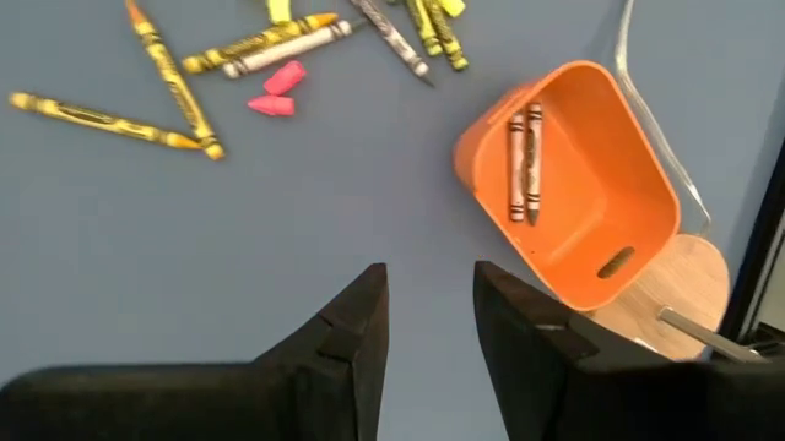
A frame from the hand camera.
You're trying to reach the orange tray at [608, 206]. Move left or right? Answer: right
How far is the yellow paper-wrapped crayon at [209, 60] displaced vertically from the end effector's aim, in the end effector frame? Give it in meters. Use signs: + is up. Answer: +0.062
How far should I advance the hand so its fingertips are level with the orange tray? Give it in meters. Answer: 0.205
does the gripper need to shift right to line up with the yellow paper-wrapped crayon at [209, 60] Answer: No.
How far must I push the gripper forward so the fingertips line up with the yellow paper-wrapped crayon at [209, 60]? Give it in meters. Answer: 0.147
